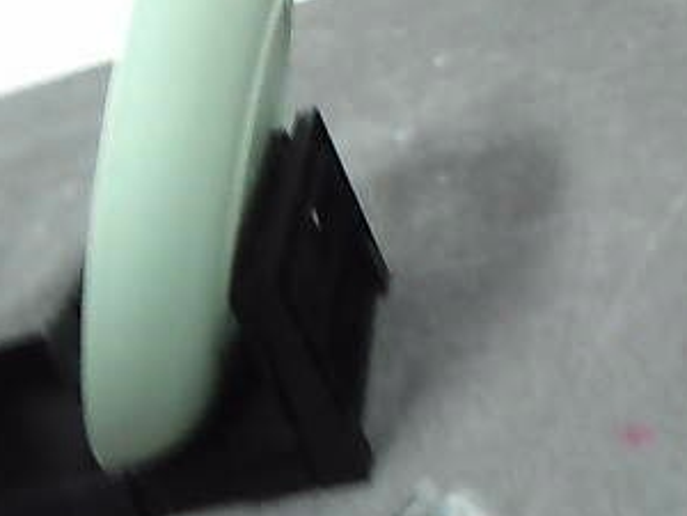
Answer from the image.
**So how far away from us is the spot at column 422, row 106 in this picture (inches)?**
Around 21.6 inches

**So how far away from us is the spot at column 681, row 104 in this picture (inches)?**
Around 17.6 inches

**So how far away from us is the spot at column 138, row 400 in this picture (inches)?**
Around 11.0 inches

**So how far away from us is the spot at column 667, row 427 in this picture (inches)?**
Around 11.6 inches

